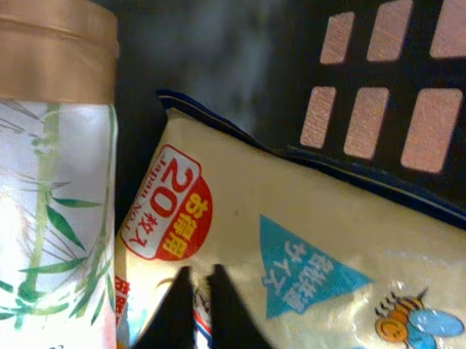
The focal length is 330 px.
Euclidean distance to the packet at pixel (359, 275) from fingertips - 1.7 in
